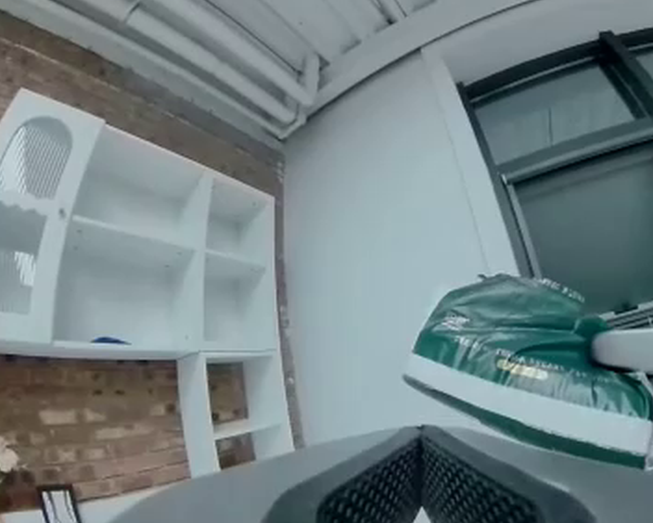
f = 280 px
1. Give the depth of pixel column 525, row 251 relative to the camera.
~105.0 centimetres
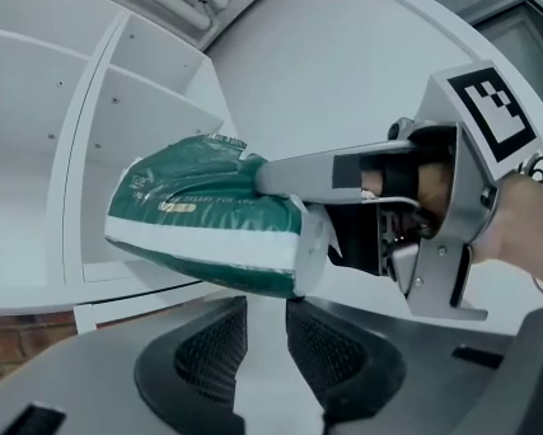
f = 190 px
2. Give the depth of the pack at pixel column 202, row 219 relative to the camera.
~11.1 centimetres
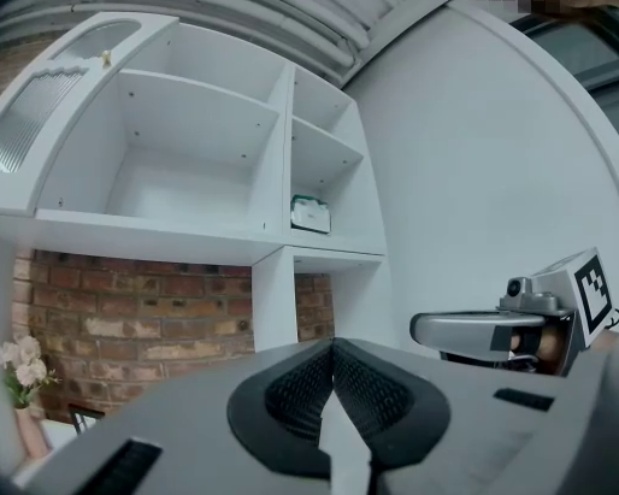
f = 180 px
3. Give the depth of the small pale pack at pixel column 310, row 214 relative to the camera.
~34.5 centimetres
